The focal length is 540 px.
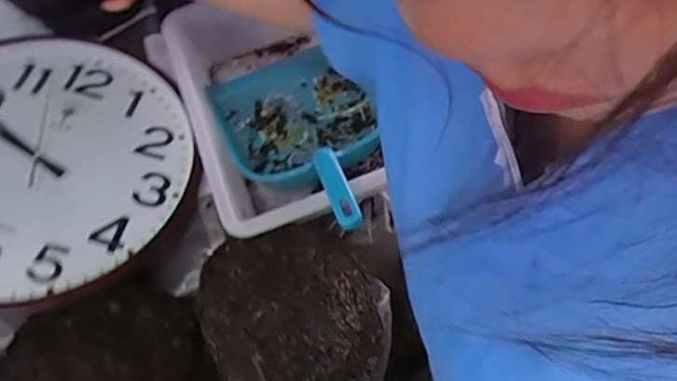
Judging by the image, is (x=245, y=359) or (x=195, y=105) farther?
(x=195, y=105)

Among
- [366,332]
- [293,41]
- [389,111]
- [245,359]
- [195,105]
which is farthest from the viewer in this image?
[293,41]

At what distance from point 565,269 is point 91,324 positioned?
0.556 meters

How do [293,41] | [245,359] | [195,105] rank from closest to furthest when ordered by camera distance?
[245,359]
[195,105]
[293,41]

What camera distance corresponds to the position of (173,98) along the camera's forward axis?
85.9 centimetres

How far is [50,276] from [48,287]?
0.019m

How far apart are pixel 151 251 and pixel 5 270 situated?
174 millimetres

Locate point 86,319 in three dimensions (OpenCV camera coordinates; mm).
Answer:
(-289, 148, 613)

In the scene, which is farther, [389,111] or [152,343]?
[152,343]

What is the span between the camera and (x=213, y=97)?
0.804 metres

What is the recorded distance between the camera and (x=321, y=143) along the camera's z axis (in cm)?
78.1

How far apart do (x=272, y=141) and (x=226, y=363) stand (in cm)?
33.4

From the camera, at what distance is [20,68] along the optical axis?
2.615 feet

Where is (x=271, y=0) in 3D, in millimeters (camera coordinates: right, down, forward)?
(-111, -317, 895)

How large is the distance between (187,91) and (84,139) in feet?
0.520

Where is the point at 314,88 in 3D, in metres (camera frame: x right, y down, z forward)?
(-0.036, -0.155, 0.814)

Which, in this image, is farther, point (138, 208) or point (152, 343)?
point (138, 208)

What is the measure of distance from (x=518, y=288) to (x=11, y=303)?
0.571 meters

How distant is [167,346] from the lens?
641 mm

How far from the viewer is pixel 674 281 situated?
0.614ft

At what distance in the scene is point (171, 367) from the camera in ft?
2.076

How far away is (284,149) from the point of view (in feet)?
2.566

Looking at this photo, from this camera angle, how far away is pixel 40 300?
61.2cm
